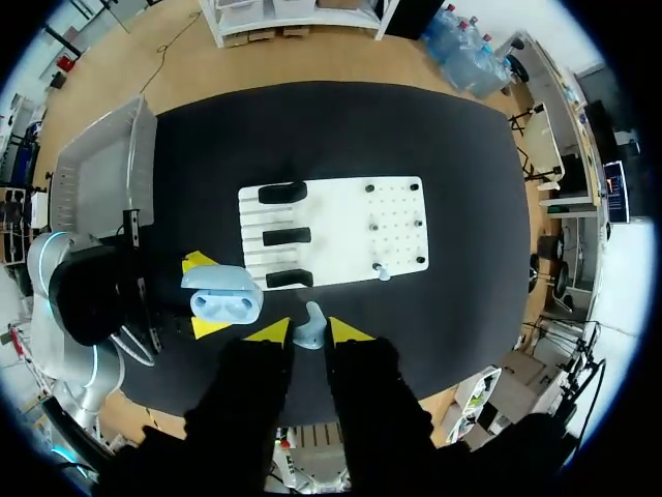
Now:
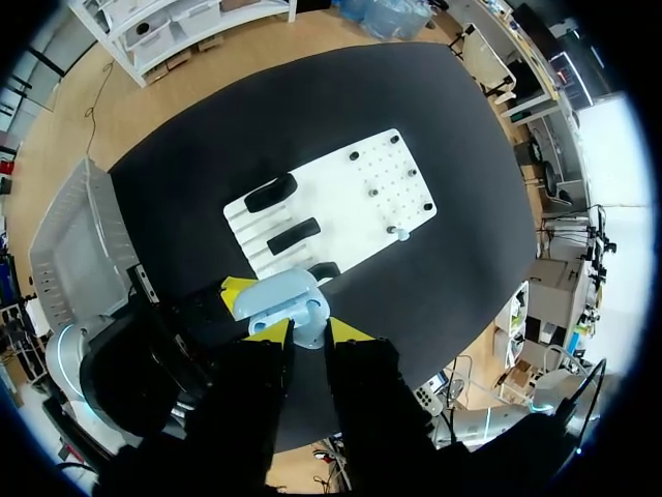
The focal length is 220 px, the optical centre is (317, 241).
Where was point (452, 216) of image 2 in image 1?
[442, 278]
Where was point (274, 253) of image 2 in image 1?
[265, 244]
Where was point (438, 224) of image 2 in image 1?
[424, 279]
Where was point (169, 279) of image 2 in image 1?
[170, 228]
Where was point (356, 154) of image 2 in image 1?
[372, 187]
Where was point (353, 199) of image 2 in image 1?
[352, 225]
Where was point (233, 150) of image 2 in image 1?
[267, 143]
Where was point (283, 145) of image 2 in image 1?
[312, 155]
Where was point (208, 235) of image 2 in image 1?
[218, 206]
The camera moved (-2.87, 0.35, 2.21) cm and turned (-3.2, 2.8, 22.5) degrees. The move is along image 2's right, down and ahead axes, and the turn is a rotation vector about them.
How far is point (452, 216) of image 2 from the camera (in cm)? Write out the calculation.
In image 1: (442, 278)
Lens distortion: too large to triangulate
Depth ≈ 33.9 cm
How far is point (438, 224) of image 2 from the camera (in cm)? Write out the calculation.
In image 1: (424, 279)
Lens distortion: too large to triangulate
Depth ≈ 33.4 cm
